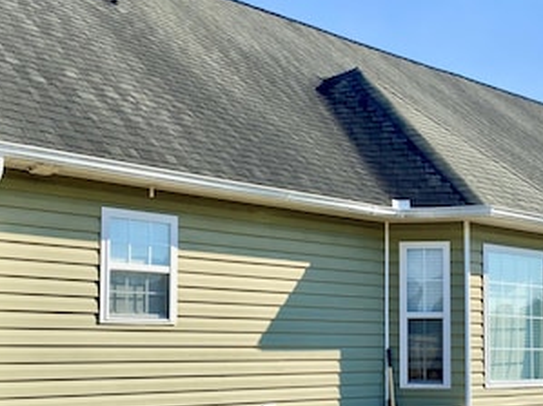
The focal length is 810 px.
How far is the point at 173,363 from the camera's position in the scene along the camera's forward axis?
25.6 feet

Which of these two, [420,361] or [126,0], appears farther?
[126,0]

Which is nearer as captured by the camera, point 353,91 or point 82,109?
point 82,109

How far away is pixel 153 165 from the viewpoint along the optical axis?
25.1 ft

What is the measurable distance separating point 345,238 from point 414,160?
159 cm

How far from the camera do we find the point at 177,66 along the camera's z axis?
1042 centimetres

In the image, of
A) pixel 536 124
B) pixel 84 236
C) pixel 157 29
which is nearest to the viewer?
pixel 84 236

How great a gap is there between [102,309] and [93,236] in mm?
666

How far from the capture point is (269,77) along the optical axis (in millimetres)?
11769

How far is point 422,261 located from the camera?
9.72 metres

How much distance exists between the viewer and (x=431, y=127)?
11.5 metres

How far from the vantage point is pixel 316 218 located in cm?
925

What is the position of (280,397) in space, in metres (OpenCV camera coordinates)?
(0.10, 2.08, 8.54)

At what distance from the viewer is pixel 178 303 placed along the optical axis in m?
7.92

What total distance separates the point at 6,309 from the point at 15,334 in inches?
9.0

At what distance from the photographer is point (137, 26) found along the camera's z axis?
1106cm

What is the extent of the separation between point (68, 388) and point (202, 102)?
3.97 metres

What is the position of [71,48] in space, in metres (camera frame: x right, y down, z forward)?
(-2.21, -1.70, 9.30)

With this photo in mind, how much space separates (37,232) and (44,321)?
30.5 inches

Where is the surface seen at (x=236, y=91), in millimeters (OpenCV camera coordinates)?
(-436, -1409, 10616)

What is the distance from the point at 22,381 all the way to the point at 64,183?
1780 millimetres

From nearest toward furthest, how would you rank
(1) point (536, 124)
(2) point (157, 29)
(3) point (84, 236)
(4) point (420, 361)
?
1. (3) point (84, 236)
2. (4) point (420, 361)
3. (2) point (157, 29)
4. (1) point (536, 124)
